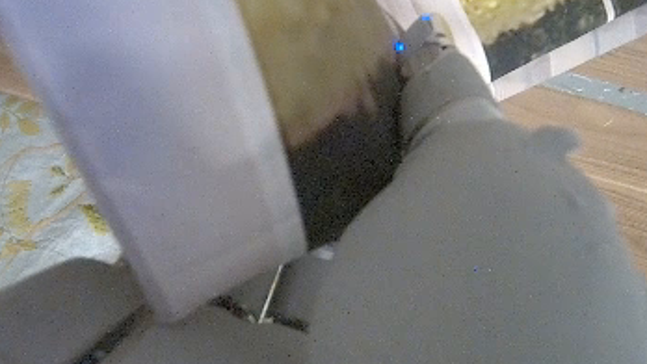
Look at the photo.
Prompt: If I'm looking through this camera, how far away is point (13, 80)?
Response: Approximately 0.577 meters.

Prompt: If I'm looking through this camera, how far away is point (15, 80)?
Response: Approximately 0.576 meters.

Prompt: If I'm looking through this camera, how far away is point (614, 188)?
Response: Approximately 0.426 meters.

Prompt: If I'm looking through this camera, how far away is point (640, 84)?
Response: Approximately 0.327 meters.

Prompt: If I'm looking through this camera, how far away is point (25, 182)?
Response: Approximately 0.584 meters.

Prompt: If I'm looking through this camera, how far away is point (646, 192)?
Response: Approximately 0.418 meters.

